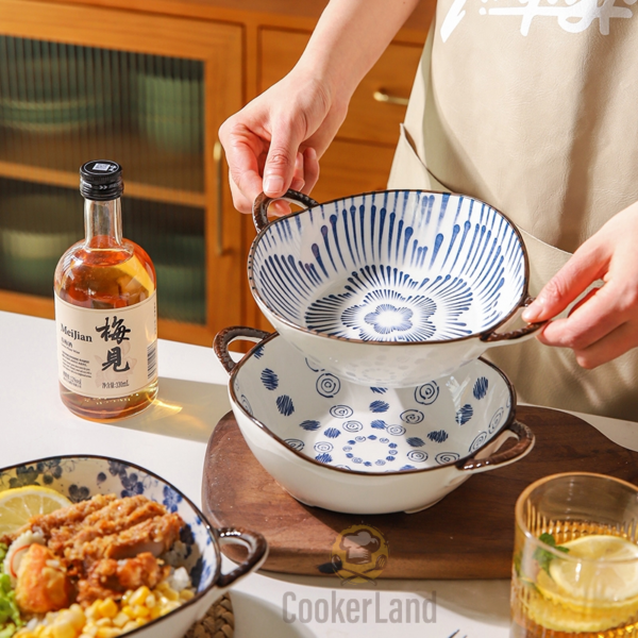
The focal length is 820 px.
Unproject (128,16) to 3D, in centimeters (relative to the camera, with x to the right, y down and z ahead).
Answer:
(-42, -67, 180)

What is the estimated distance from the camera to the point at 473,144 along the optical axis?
99cm

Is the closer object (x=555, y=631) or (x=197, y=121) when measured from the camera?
(x=555, y=631)

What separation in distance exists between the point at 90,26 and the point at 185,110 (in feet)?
0.90

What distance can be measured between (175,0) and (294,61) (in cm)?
29

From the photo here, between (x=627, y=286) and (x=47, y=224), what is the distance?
1.80 m

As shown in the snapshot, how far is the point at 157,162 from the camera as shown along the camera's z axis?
6.54 ft

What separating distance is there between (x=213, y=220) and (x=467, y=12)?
1.12 metres

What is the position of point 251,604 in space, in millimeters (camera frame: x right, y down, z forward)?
(-54, 227, 649)

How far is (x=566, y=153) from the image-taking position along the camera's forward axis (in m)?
0.90

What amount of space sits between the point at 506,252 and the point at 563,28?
0.92 ft

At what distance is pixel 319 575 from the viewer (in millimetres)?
677

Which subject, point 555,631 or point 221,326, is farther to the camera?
point 221,326

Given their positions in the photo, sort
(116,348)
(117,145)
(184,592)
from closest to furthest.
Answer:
(184,592)
(116,348)
(117,145)

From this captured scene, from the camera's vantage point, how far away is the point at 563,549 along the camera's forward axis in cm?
55

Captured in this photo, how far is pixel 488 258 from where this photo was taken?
782 mm

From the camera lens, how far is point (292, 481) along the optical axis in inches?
26.8

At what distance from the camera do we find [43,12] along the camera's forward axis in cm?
186

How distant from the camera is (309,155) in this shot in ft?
3.28

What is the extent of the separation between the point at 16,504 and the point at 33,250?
1696 millimetres

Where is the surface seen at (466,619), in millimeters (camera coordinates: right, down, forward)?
(116, 236, 643)

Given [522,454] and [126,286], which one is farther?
[126,286]

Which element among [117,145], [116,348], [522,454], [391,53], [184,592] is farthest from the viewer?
[117,145]
